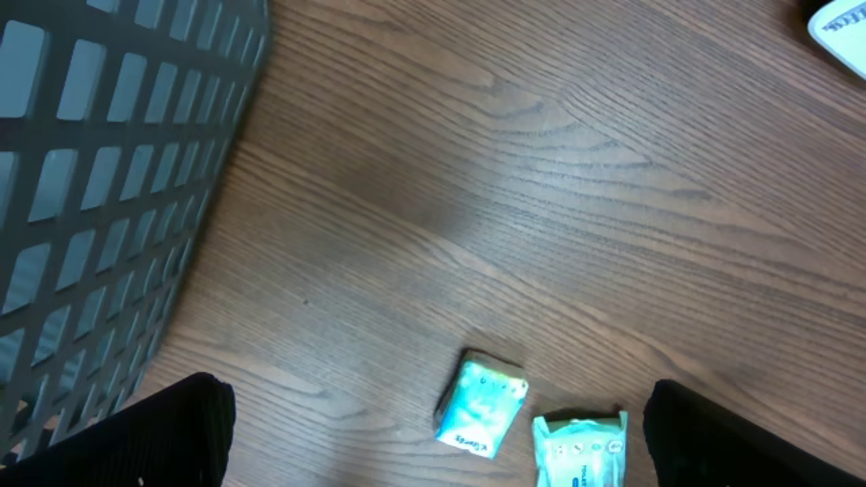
Estimate the small teal packet at (485, 397)'s real width, not how big it looks in the image. Answer in inches. 2.1
Give the true size of the small teal packet at (485, 397) along its longest axis. Answer in inches. 3.0
Depth to the small teal packet at (485, 397), please. Answer in inches. 13.3
